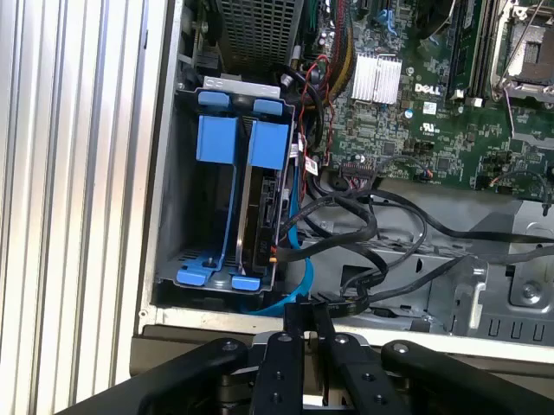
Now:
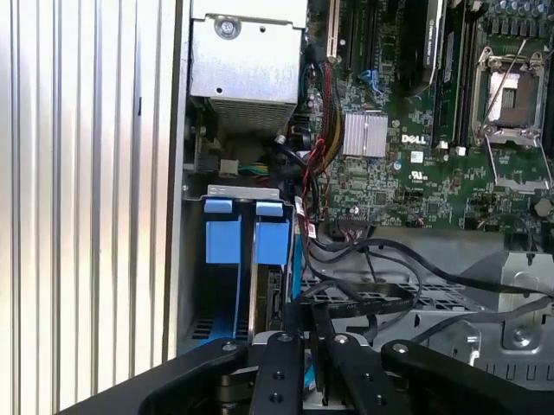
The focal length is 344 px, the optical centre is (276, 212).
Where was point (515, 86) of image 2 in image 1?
[540, 40]
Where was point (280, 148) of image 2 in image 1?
[284, 69]
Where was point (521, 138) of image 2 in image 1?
[542, 95]
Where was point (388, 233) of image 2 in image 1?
[393, 188]
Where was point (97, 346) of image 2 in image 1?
[84, 282]
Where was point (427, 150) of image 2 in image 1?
[441, 101]
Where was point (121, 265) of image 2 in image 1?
[115, 200]
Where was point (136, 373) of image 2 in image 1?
[121, 313]
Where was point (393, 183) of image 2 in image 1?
[403, 134]
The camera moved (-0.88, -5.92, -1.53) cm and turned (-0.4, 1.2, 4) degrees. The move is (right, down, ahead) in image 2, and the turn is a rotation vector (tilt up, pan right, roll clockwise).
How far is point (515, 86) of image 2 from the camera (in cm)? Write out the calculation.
Match in image 1: (540, 40)
Lens distortion: small
Corrected for the turn = (540, 40) rotated by (0.4, -1.2, -4) degrees = (517, 22)
Parallax in y = 22 − 86 = -64 px
Pixels from centre = 22 − 212 = -190 px
Depth = (focal length × move down − pixels from centre × move ahead) / parallax = (344 × (-5.92) − (-190) × (-1.53)) / (-64) = (-2036.48 − 290.7) / (-64) = -2327.18 / (-64) = 36.4 cm
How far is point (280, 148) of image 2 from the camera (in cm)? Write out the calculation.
Match in image 1: (284, 69)
Lens distortion: small
Corrected for the turn = (284, 69) rotated by (0.4, -1.2, -4) degrees = (267, 66)
Parallax in y = 66 − 148 = -82 px
Pixels from centre = 66 − 212 = -146 px
Depth = (focal length × move down − pixels from centre × move ahead) / parallax = (344 × (-5.92) − (-146) × (-1.53)) / (-82) = (-2036.48 − 223.38) / (-82) = -2259.86 / (-82) = 27.6 cm
